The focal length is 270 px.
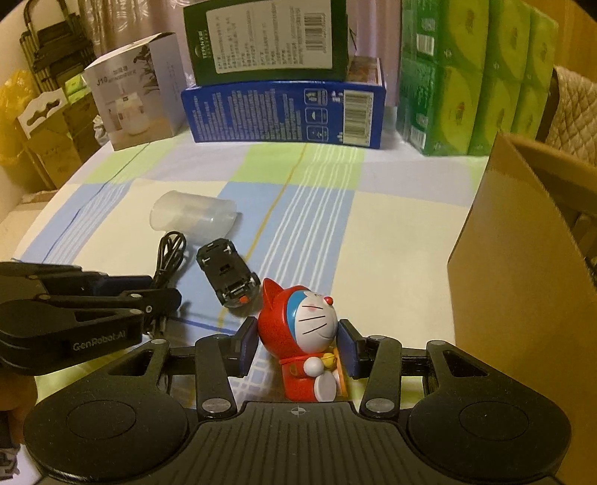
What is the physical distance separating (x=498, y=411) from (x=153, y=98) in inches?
19.30

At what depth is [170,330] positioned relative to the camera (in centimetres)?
19.5

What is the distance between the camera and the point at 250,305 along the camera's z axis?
204 millimetres

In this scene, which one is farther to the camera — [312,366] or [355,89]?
[355,89]

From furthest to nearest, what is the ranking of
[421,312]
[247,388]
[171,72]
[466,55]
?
[171,72]
[466,55]
[421,312]
[247,388]

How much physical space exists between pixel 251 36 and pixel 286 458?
0.36m

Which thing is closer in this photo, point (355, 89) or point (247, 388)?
point (247, 388)

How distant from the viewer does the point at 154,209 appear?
0.24 m

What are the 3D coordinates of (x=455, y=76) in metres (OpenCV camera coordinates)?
(0.190, -0.215, 0.239)

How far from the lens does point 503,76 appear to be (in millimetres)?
229

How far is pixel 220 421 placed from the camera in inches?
2.05

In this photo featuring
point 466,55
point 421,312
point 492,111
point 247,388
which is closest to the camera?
point 247,388

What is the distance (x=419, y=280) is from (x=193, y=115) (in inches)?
13.93

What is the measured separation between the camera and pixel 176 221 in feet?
0.78

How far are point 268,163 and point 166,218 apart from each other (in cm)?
14.3

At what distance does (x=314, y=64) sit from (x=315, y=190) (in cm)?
15.3

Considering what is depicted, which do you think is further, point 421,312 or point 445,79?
point 445,79

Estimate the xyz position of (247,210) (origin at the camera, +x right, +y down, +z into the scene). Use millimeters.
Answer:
(-47, -48, 272)

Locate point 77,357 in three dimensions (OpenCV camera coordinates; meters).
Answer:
(-0.095, 0.043, 0.090)

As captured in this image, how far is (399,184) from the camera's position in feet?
0.93

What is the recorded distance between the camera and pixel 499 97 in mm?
254

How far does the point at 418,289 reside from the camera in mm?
203

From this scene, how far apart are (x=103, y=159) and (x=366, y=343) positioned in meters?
0.51
